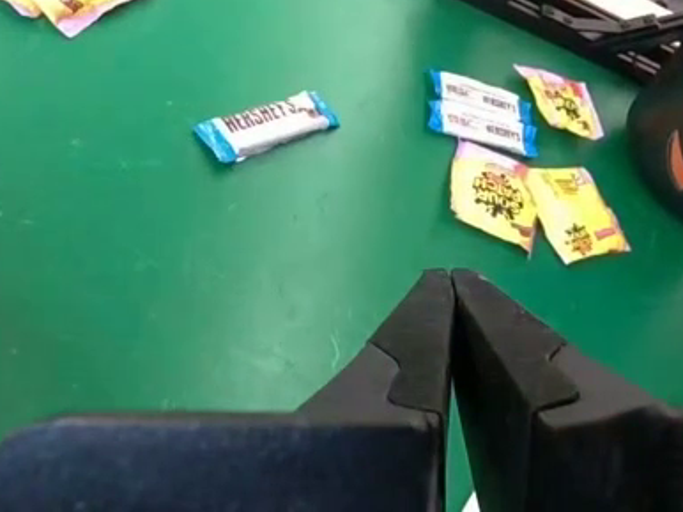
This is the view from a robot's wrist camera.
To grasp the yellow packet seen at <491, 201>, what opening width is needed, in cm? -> 6.7
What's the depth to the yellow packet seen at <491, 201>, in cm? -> 40.7
